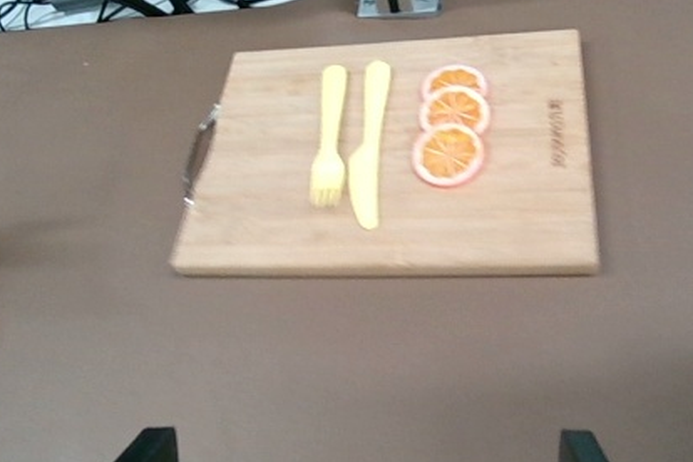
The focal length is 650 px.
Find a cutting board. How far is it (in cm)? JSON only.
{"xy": [521, 221], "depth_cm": 48.4}
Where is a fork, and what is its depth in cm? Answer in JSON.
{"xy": [327, 171], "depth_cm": 53.1}
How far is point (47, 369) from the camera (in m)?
0.50
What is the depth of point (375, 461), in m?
0.42
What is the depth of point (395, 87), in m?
0.57
